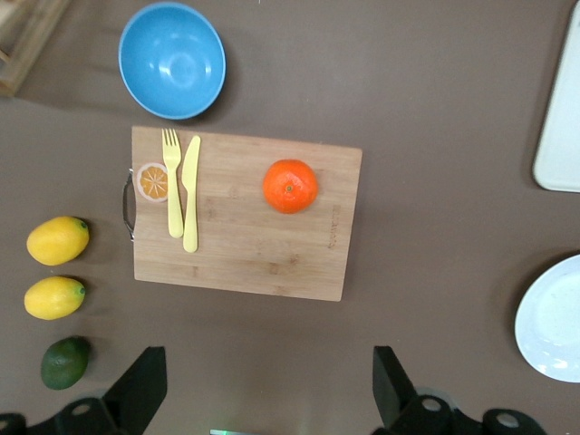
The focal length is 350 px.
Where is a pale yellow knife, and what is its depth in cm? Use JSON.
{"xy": [192, 154], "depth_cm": 50.3}
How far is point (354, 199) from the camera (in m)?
0.516
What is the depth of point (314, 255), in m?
0.539
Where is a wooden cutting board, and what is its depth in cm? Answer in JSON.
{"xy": [256, 249], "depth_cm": 53.9}
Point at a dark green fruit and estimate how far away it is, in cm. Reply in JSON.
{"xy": [65, 360], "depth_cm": 55.3}
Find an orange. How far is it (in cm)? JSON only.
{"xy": [291, 185], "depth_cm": 45.6}
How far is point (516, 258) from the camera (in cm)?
54.8
